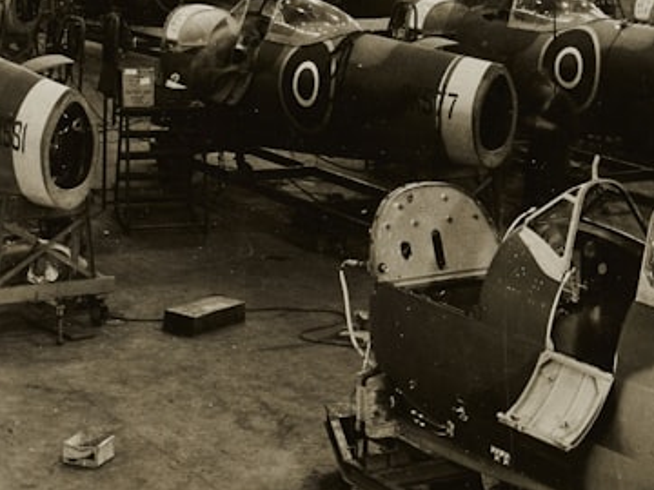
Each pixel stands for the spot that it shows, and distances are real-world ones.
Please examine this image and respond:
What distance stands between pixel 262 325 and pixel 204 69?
335 centimetres

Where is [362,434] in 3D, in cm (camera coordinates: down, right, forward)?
(91, 17, 773)

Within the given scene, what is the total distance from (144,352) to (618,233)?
4453 millimetres

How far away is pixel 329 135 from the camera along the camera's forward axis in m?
13.5

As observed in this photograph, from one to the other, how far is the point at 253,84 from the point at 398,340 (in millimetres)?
6599

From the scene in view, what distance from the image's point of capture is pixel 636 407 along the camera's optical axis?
617 centimetres

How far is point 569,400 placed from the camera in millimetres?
6397

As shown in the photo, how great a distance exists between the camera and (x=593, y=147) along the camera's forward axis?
15.4 metres

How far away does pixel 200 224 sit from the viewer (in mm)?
14047

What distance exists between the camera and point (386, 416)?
7651 mm

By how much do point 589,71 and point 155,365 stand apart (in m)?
5.65

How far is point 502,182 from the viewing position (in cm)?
1320

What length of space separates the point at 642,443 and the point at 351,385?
149 inches

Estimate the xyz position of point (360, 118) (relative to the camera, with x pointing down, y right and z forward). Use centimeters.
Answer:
(-105, 28, 1316)

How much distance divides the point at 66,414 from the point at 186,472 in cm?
115

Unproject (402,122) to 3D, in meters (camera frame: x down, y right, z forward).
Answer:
(-0.99, 0.61, 12.85)

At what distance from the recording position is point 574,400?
20.9 feet

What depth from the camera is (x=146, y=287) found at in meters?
12.0
